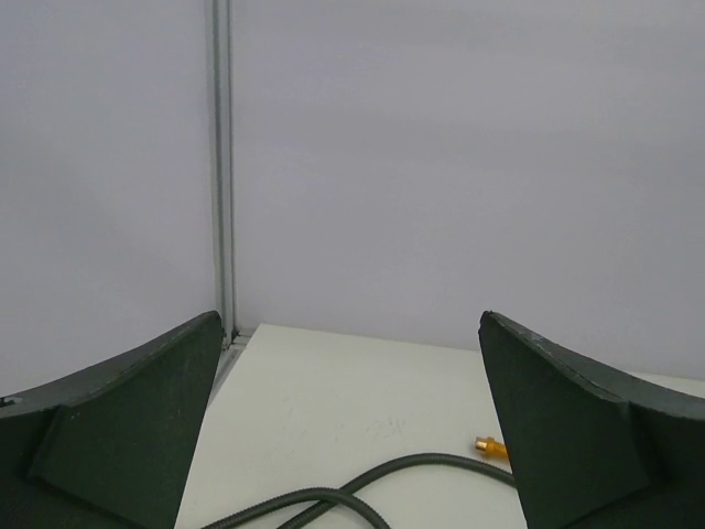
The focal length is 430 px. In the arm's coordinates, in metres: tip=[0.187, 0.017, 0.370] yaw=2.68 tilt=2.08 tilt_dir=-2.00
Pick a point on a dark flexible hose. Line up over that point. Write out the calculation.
Dark flexible hose: pixel (334, 496)
Going straight down, the gripper lands: below the image
Offset right in the image ≈ -0.001 m
Offset up in the image ≈ 0.217 m
Image right, in the arm's axes = (cos(yaw), sin(yaw)) = (cos(2.68), sin(2.68)) = (-0.895, 0.445)
Image up, in the arm's axes = (-sin(yaw), cos(yaw)) = (-0.445, -0.895)
Move = offset right × image right + offset up × image up = -0.001 × (-0.895, 0.445) + 0.217 × (-0.445, -0.895) = (-0.096, -0.195) m
New position = tip + move = (0.187, 0.017) + (-0.096, -0.195) = (0.091, -0.178) m
Length of the move = √((-0.096)² + (-0.195)²) = 0.217 m
Already lined up (within 0.02 m)? 0.217 ≥ 0.02, so no
